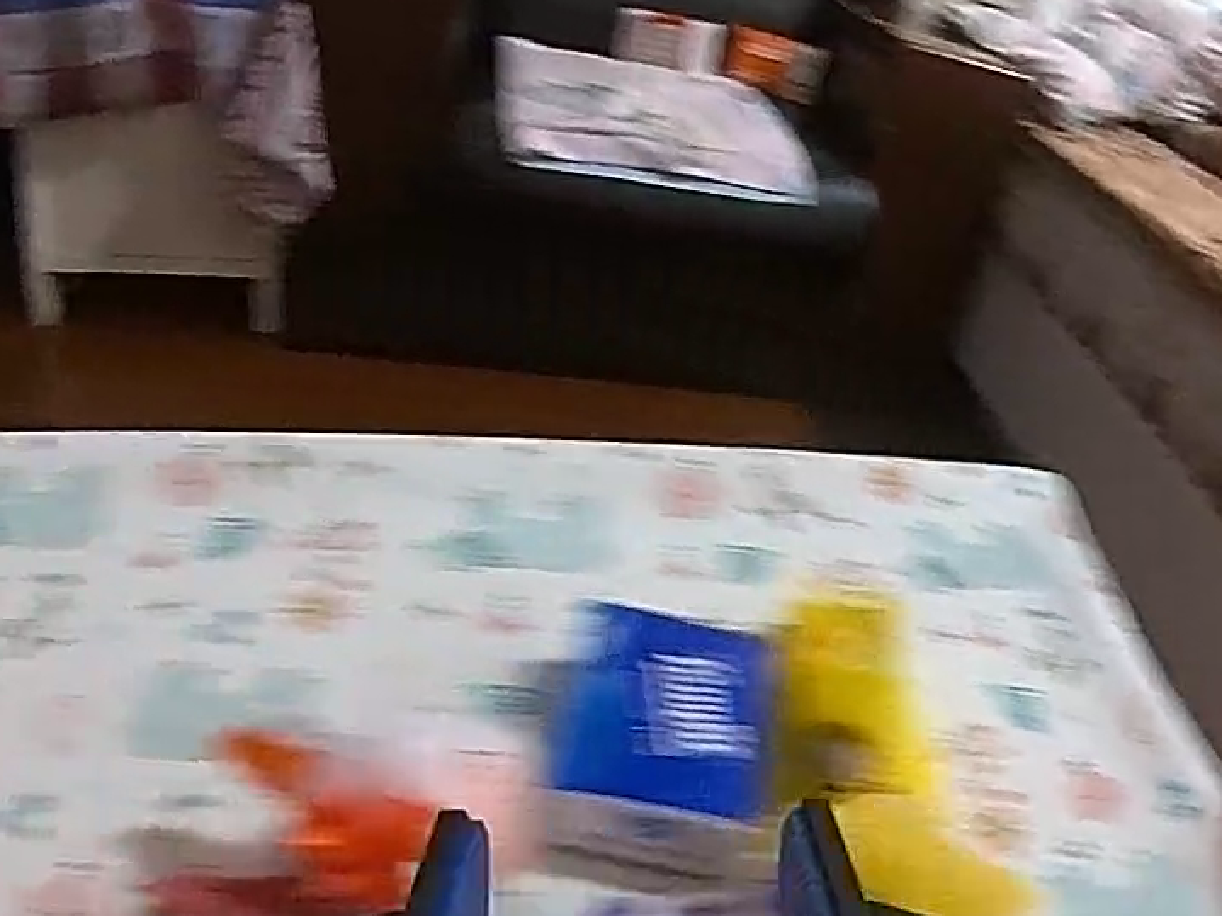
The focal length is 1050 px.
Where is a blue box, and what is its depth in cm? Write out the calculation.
Location: (661, 724)
Edge pixels: (552, 718), (763, 762)
Size in pixels = √((763 − 552)² + (762 − 718)²) = 216 px
Actual size ≈ 5.6 cm
Distance = focal length × actual size / size in pixels = 1050 × 5.6 / 216 = 27.2 cm
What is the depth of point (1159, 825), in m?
0.30
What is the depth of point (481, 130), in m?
1.15
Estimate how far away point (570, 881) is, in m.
0.26
